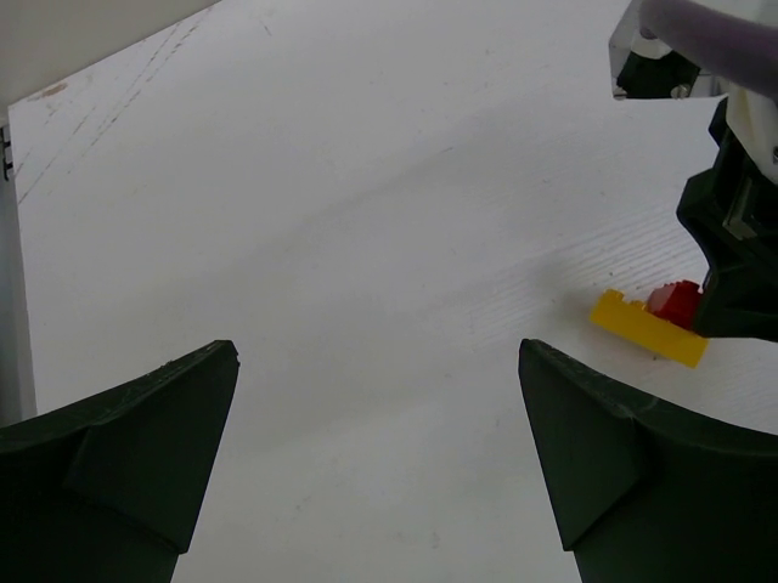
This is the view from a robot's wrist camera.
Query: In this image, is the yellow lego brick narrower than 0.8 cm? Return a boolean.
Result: false
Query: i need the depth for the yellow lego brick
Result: The camera is 29.3 cm from the yellow lego brick.
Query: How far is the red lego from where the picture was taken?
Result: It's roughly 27.3 cm from the lens.
